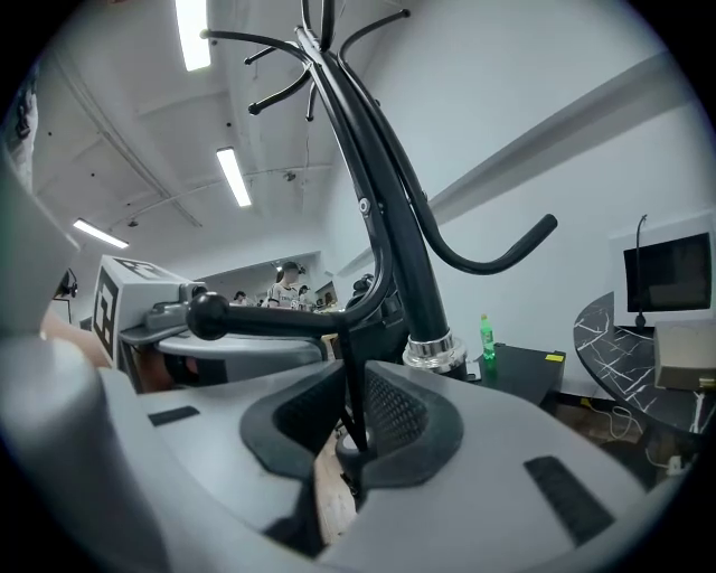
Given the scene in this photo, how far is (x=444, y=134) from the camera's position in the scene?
76.6 cm

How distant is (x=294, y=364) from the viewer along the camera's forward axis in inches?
3.29

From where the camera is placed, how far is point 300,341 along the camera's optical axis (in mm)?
94

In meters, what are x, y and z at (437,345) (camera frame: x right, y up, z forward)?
(0.061, -0.049, 0.116)

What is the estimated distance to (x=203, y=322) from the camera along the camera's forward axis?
0.07 m

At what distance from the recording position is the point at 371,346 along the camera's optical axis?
0.76 metres

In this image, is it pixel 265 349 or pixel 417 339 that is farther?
pixel 417 339

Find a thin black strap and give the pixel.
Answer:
(356, 386)

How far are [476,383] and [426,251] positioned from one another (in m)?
0.82

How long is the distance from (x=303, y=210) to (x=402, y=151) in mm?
4153

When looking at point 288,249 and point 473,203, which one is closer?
point 473,203

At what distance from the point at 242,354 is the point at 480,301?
1263 mm

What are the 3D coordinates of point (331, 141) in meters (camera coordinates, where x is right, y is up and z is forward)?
(-0.366, 2.000, 2.004)

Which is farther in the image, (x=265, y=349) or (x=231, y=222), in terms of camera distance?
(x=231, y=222)

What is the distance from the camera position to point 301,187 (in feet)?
9.55

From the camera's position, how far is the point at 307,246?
12.621ft

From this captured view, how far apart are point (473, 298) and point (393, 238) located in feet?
3.92

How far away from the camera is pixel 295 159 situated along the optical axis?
7.129ft
